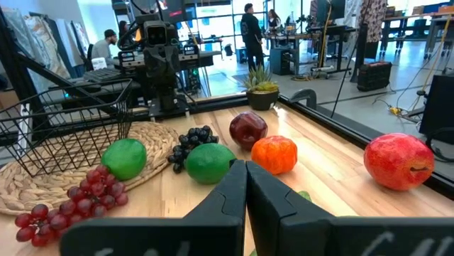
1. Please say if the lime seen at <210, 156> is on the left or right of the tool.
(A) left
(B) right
A
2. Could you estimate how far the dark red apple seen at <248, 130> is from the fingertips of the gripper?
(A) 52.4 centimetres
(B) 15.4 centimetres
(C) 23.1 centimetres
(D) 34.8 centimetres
D
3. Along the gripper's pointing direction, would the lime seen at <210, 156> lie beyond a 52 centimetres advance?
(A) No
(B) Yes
A
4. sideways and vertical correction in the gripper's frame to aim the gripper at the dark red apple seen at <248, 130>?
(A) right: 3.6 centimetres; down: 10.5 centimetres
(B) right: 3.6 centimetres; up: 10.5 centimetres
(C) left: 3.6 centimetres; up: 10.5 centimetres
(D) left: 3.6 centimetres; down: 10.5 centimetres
A
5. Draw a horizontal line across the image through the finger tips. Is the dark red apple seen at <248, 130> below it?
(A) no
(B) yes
A
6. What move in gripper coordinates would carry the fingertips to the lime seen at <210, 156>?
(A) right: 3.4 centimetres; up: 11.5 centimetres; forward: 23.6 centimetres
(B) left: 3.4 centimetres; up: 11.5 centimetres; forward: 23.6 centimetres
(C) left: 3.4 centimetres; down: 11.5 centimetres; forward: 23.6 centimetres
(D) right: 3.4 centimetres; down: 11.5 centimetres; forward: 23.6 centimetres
C
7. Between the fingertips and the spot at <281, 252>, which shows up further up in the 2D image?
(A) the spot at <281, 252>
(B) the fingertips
B
